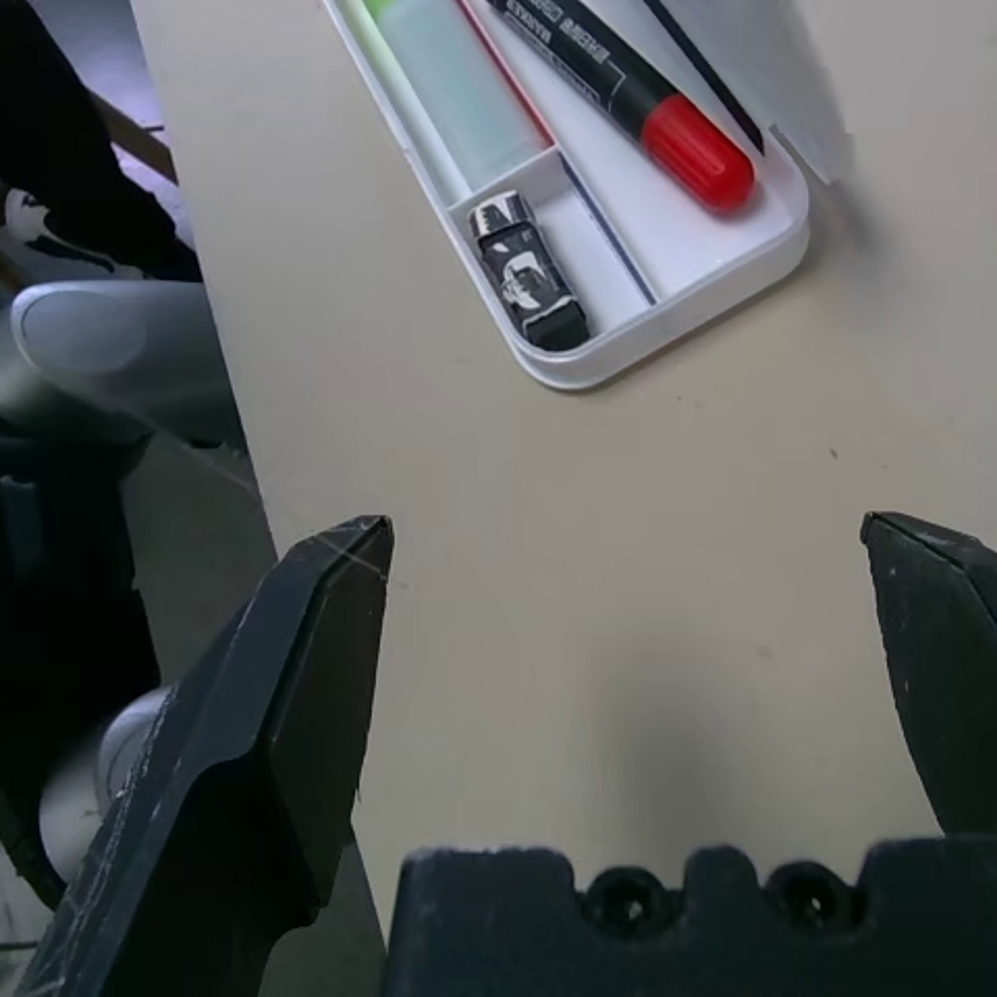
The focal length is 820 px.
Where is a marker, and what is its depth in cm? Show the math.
Pixel: (563, 30)
Edge pixels: (606, 112), (650, 65)
Span in pixels = √((650 - 606)² + (112 - 65)²) = 64 px
Real span ≈ 1.7 cm
Depth = focal length × real span / span in pixels = 820 × 1.7 / 64 = 21.8 cm
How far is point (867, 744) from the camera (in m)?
0.17
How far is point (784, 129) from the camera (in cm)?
20.8
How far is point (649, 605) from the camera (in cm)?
19.4
